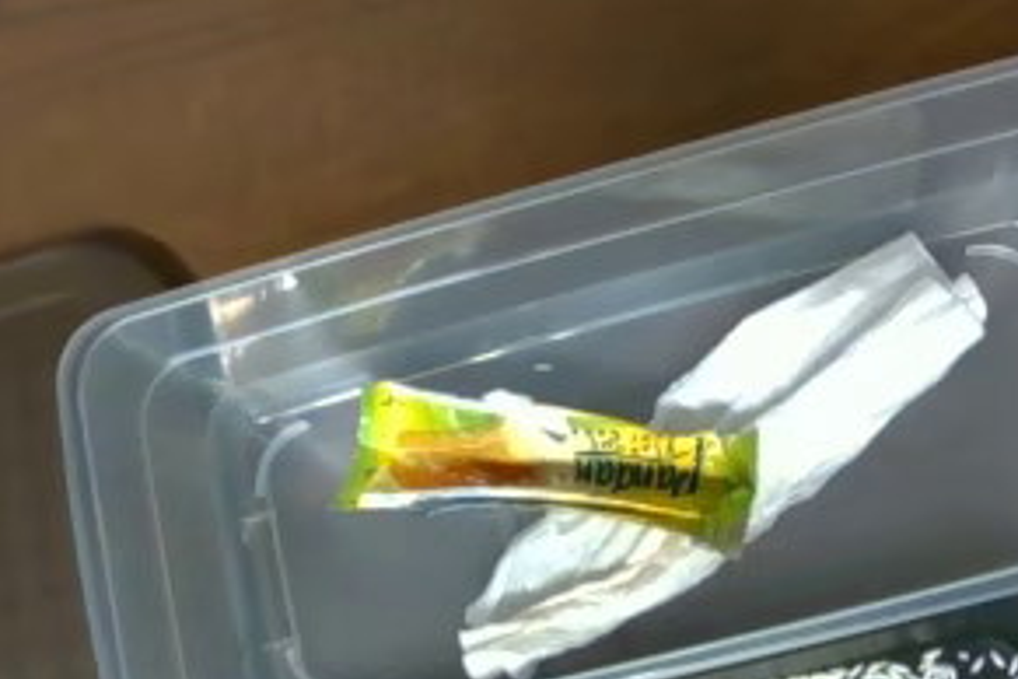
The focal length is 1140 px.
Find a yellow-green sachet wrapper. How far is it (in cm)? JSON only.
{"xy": [449, 453], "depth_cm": 37.1}
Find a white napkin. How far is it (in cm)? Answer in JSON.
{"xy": [830, 362], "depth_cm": 36.3}
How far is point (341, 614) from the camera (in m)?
0.392
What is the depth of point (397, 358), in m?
0.384
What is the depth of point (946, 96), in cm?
29.8
